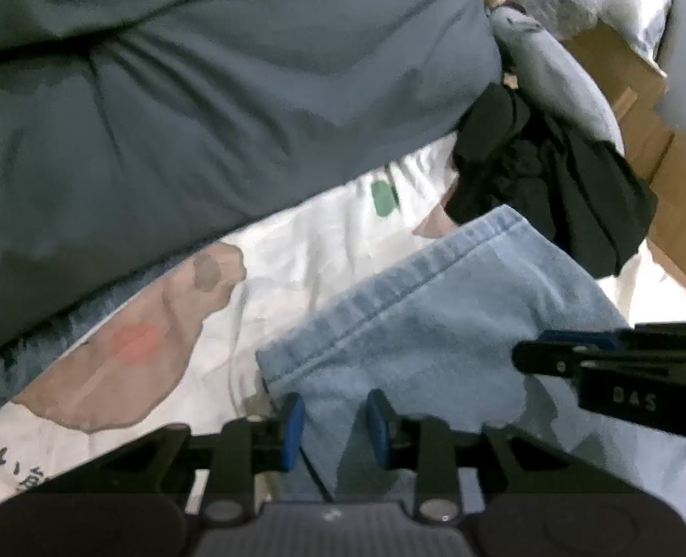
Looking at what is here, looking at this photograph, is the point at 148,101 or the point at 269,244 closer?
the point at 148,101

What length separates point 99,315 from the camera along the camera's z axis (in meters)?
0.234

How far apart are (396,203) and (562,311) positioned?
0.202 meters

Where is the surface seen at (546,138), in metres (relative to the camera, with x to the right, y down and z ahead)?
(0.226, -0.161, 0.348)

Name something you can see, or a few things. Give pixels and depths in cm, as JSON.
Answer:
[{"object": "light blue jeans", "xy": [435, 322], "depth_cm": 16.3}, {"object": "grey duvet", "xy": [186, 114], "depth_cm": 21.9}, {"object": "white printed sheet", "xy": [305, 258], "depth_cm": 28.0}]

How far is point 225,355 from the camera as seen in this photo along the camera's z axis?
217 mm

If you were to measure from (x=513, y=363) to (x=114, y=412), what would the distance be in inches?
8.77

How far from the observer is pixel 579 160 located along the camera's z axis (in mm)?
320

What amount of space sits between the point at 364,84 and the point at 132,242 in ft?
0.734

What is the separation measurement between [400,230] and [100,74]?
26.5cm

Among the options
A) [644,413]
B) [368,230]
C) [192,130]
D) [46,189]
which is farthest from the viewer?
[368,230]

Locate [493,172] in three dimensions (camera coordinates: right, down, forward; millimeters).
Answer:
(147, -107, 334)

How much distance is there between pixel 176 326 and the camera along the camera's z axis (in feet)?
0.745

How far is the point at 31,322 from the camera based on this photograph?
19.5 cm

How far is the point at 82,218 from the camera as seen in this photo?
191mm

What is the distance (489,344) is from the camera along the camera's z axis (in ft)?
0.536

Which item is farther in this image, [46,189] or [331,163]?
[331,163]

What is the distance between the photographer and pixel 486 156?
333 millimetres
